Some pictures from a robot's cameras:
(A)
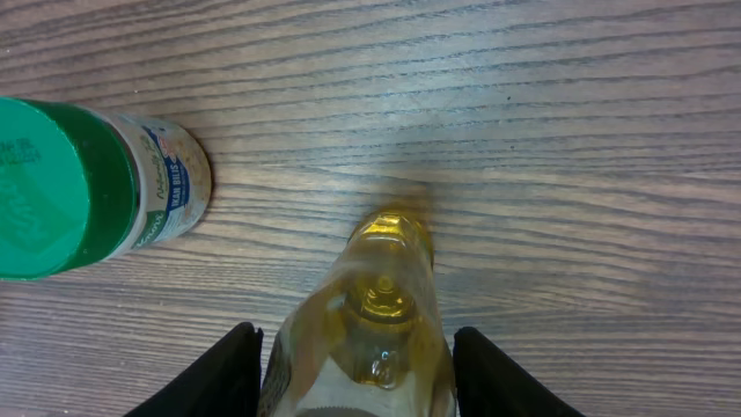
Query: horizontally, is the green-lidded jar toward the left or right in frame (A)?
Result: left
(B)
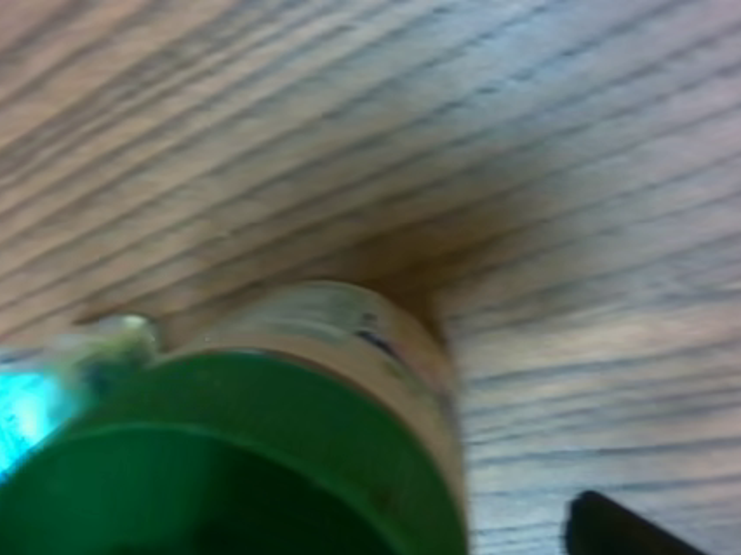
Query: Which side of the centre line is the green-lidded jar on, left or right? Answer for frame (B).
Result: left
